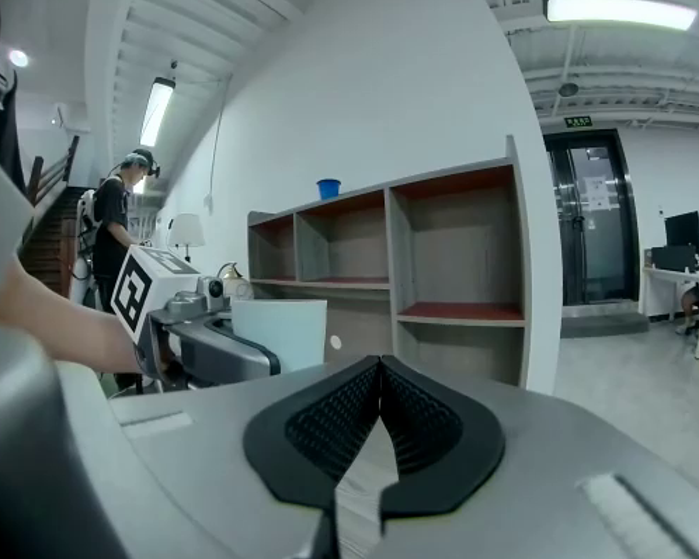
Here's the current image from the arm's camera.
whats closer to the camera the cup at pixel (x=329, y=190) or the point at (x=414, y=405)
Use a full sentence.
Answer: Measured from the camera, the closer of the cup at pixel (x=329, y=190) and the point at (x=414, y=405) is the point at (x=414, y=405).
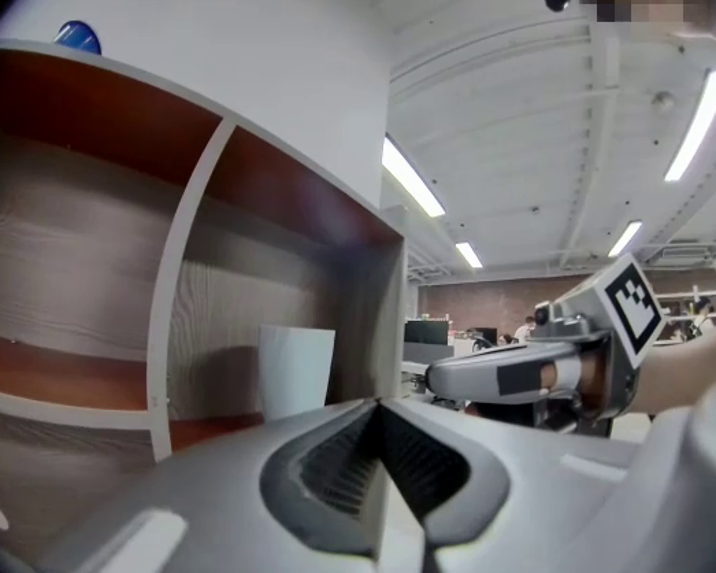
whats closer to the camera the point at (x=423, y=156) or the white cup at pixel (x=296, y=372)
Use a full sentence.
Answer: Measured from the camera, the closer of the point at (x=423, y=156) and the white cup at pixel (x=296, y=372) is the white cup at pixel (x=296, y=372).
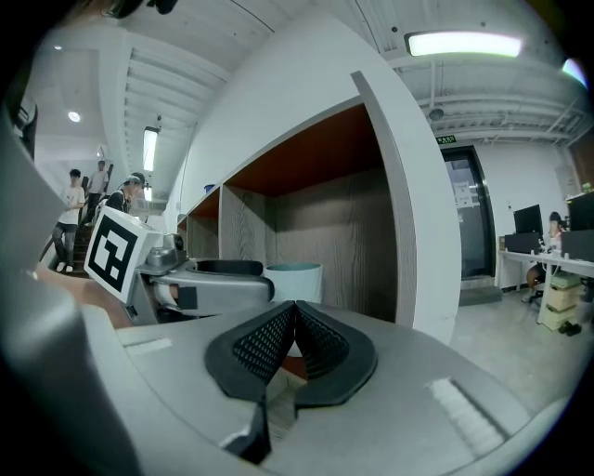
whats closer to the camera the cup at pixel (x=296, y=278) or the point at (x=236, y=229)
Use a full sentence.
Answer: Measured from the camera, the closer of the cup at pixel (x=296, y=278) and the point at (x=236, y=229) is the cup at pixel (x=296, y=278).
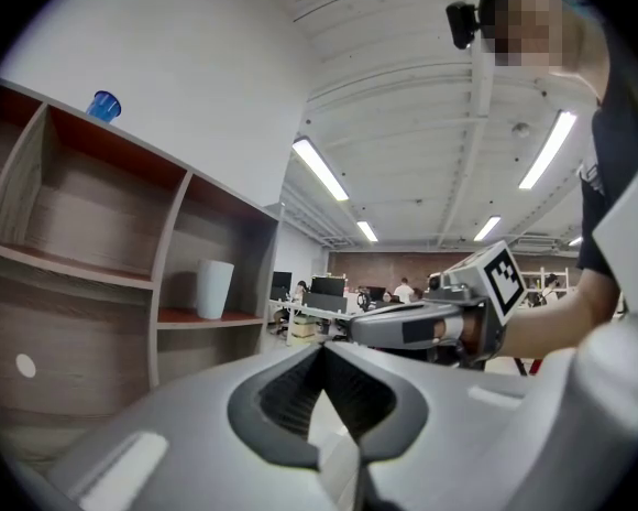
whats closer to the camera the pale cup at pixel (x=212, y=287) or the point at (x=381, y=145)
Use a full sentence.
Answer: Measured from the camera, the closer of the pale cup at pixel (x=212, y=287) and the point at (x=381, y=145) is the pale cup at pixel (x=212, y=287).
